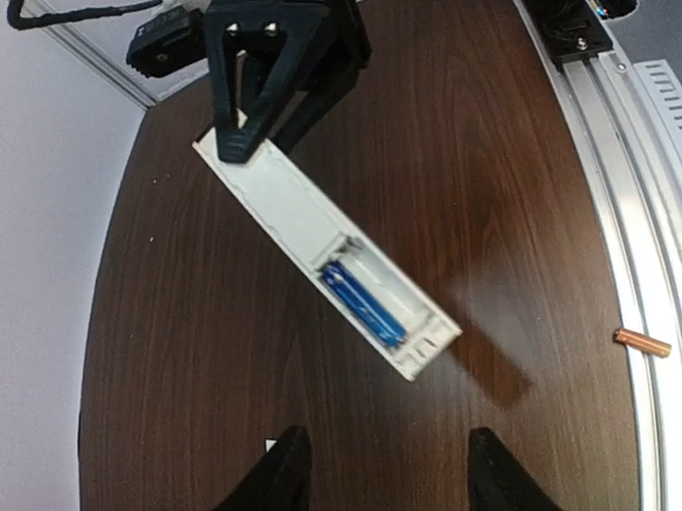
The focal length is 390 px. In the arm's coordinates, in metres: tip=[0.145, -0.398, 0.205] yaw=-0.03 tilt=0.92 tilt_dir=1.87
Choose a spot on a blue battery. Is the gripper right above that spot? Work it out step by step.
Blue battery: pixel (370, 312)
Where the gripper would land: (494, 421)
Offset right in the picture ≈ -0.026 m
Offset up in the picture ≈ 0.049 m
Picture right, in the arm's axes = (cos(yaw), sin(yaw)) = (cos(-0.03), sin(-0.03)) = (1.000, -0.030)
Picture up, in the arm's axes = (-sin(yaw), cos(yaw)) = (0.030, 1.000)
Move = offset right · picture right + offset up · picture up = -0.026 · (1.000, -0.030) + 0.049 · (0.030, 1.000) = (-0.025, 0.050) m
New position = tip + move = (0.145, -0.398) + (-0.025, 0.050) = (0.120, -0.348) m
Length of the move = √((-0.025)² + 0.050²) = 0.056 m
Lined up (within 0.02 m)? 0.056 ≥ 0.02, so no
